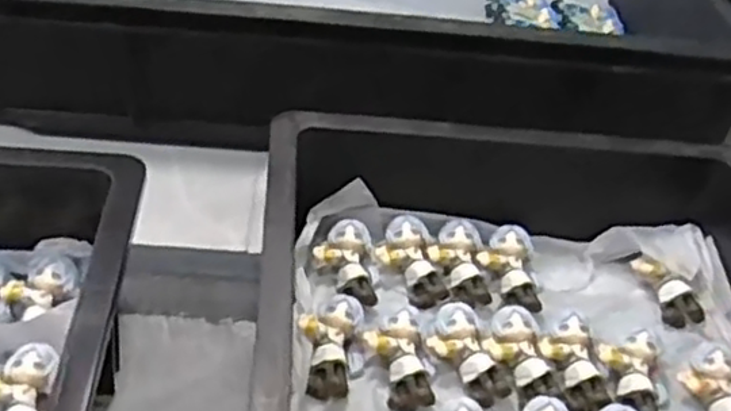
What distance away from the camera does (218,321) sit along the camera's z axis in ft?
1.674

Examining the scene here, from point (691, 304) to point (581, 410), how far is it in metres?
0.121

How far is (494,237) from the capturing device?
1.850ft

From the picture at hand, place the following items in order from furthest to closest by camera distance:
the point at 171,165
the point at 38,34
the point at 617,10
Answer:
1. the point at 617,10
2. the point at 171,165
3. the point at 38,34

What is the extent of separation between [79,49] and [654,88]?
17.07 inches

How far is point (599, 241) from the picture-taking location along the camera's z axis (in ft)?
1.915

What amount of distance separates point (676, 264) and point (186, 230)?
33.9cm

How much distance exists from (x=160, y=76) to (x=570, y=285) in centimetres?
33.0

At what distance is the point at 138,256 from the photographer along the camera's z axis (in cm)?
54.7

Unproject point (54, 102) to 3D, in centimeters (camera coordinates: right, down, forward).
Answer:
(-23.4, -7.8, 60.2)

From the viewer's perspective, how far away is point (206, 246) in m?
0.581

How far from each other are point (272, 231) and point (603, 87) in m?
0.328

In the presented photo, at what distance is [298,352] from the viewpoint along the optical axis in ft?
1.534

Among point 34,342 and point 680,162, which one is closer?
point 34,342

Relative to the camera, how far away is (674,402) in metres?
0.507

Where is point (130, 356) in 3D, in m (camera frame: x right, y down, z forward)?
(-0.137, 0.088, 0.474)

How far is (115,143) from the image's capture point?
2.026 ft

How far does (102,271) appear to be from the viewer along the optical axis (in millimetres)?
394

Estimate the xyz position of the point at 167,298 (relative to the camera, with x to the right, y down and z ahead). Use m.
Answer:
(-0.126, 0.058, 0.513)

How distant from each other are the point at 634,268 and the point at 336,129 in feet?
0.754

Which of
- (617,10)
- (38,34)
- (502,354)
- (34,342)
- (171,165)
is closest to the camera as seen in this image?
(34,342)

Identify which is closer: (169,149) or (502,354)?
(502,354)

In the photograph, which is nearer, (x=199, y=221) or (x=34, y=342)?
(x=34, y=342)
